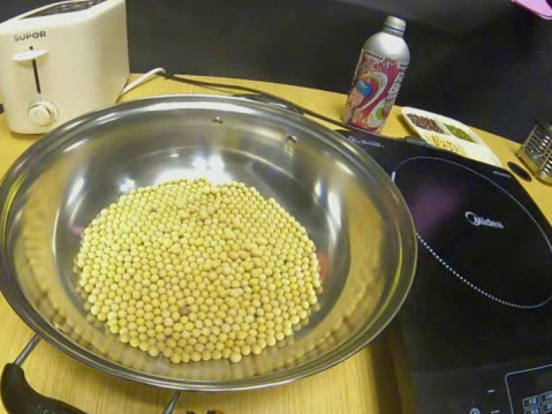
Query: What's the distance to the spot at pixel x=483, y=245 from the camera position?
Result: 26.3 cm
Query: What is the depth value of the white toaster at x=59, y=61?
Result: 28.0 cm
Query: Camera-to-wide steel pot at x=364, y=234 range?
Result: 24.2 cm
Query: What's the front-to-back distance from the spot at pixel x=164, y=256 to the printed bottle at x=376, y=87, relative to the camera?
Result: 19.4 cm
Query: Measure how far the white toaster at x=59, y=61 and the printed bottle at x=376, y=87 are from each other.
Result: 35.0 cm
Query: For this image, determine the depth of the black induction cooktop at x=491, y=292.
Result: 22.4 cm
